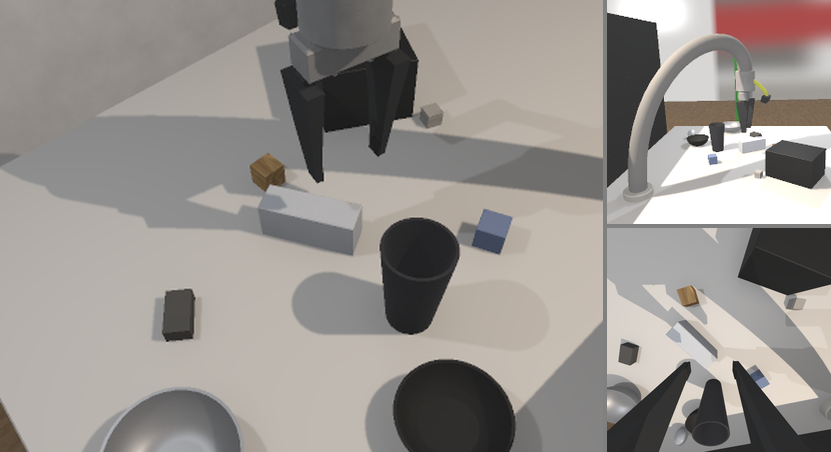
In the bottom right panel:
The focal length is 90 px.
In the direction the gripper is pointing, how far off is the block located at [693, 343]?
5 cm
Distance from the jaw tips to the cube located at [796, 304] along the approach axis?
8 cm
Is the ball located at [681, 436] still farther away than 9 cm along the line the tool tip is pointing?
no
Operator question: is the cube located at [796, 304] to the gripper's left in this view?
no
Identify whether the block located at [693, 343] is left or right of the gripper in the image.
left
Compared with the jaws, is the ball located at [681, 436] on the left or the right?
left
